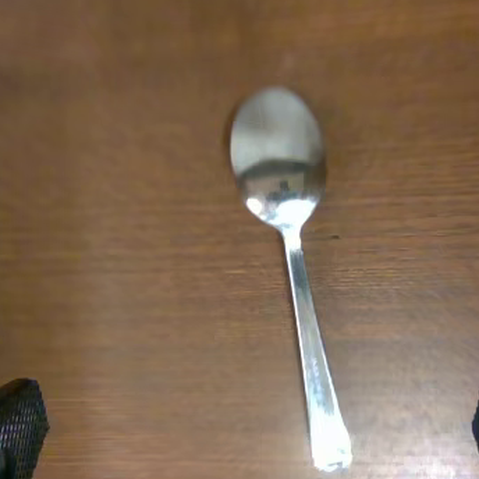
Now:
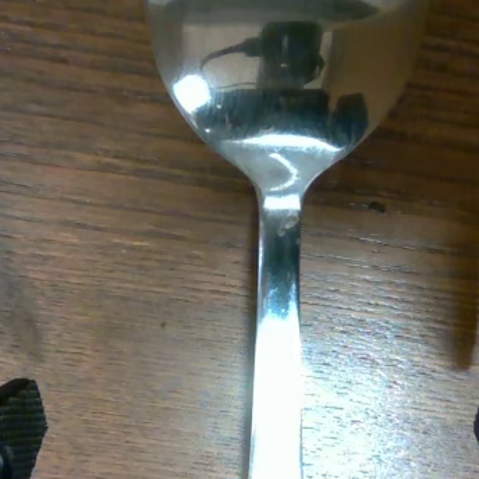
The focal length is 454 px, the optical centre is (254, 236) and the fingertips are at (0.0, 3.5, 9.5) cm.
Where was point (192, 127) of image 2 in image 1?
[258, 218]
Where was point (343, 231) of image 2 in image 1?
[323, 250]
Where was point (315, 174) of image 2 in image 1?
[302, 223]
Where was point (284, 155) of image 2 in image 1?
[287, 216]
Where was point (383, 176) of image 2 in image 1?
[333, 224]
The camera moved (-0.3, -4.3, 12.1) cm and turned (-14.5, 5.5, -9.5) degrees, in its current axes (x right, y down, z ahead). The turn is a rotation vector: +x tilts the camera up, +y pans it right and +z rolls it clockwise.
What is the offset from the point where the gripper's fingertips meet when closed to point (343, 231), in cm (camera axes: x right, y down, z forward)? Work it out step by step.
Same point in image 1: (323, 250)
Lens distortion: small
Without the rotation = (323, 250) rotated by (14.5, -5.5, 9.5) degrees = (286, 142)
Parallax in y = 142 − 231 = -89 px
Pixels from centre = 142 − 236 = -94 px
Depth = (focal length × move down − pixels from centre × move ahead) / parallax = (454 × (-4.3) − (-94) × 12.1) / (-89) = (-1952.2 − (-1137.4)) / (-89) = -814.8 / (-89) = 9.2 cm
Right of the camera = (x − centre x) × depth / focal length = (343 − 254) × 9.2 / 454 = 1.8 cm
Down from the camera = (y − centre y) × depth / focal length = (231 − 236) × 9.2 / 454 = -0.1 cm
From the fingertips = (right, down, depth) − fingertips = (1.8, -0.1, 9.2) − (0.0, 3.5, 9.5) = (1.8, -3.6, -0.3) cm
Would the fingertips close on that exact spot? no
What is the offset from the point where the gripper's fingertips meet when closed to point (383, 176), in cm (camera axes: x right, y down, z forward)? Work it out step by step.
Same point in image 1: (333, 224)
Lens distortion: small
Without the rotation = (333, 224) rotated by (14.5, -5.5, 9.5) degrees = (301, 117)
Parallax in x = 301 − 383 = -82 px
Pixels from centre = 301 − 254 = 47 px
Depth = (focal length × move right − pixels from centre × move ahead) / parallax = (454 × (-0.3) − 47 × 12.1) / (-82) = (-136.2 − 568.7) / (-82) = -704.9 / (-82) = 8.6 cm
Right of the camera = (x − centre x) × depth / focal length = (383 − 254) × 8.6 / 454 = 2.4 cm
Down from the camera = (y − centre y) × depth / focal length = (176 − 236) × 8.6 / 454 = -1.1 cm
From the fingertips = (right, down, depth) − fingertips = (2.4, -1.1, 8.6) − (0.0, 3.5, 9.5) = (2.4, -4.6, -0.9) cm
Would the fingertips close on that exact spot? no
